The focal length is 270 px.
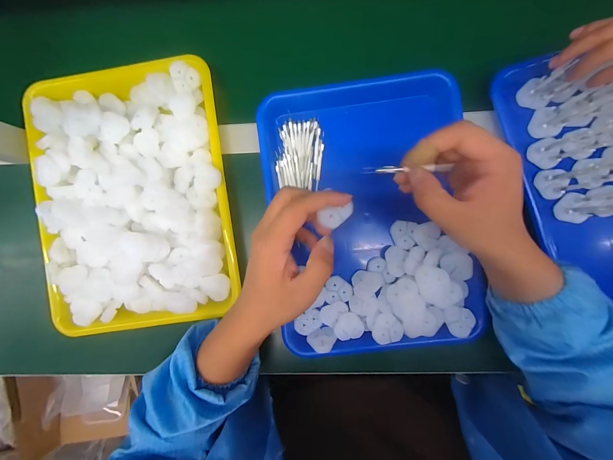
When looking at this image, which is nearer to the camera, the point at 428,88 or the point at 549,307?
the point at 549,307

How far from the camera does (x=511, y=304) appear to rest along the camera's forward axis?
0.27 m

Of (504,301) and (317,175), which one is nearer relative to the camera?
(504,301)

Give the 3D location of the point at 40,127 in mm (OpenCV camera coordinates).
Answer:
(-349, -134, 356)

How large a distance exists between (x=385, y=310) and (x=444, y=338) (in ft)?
0.25

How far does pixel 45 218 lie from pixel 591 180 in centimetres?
67.3

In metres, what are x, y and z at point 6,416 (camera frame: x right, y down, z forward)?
(-0.660, 0.412, 0.598)

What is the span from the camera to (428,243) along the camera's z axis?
1.117ft

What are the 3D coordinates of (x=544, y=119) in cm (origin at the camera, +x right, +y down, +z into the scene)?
(29.3, -13.6, 33.4)

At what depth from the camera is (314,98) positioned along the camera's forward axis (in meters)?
0.36

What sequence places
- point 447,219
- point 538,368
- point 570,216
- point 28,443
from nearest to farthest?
point 447,219 < point 538,368 < point 570,216 < point 28,443

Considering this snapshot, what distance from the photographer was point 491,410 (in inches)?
11.82

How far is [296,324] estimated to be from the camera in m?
0.35

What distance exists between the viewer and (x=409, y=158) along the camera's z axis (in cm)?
23.5

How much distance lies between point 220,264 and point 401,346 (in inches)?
9.66

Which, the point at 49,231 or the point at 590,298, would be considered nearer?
the point at 590,298

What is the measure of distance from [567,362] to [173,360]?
377 millimetres

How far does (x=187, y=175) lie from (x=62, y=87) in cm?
22.3

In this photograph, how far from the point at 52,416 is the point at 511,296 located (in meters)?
0.94

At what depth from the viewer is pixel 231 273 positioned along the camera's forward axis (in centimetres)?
34.4

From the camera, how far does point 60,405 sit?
0.63 metres

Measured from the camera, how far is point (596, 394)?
25.0cm

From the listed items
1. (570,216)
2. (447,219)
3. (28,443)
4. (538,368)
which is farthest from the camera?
(28,443)
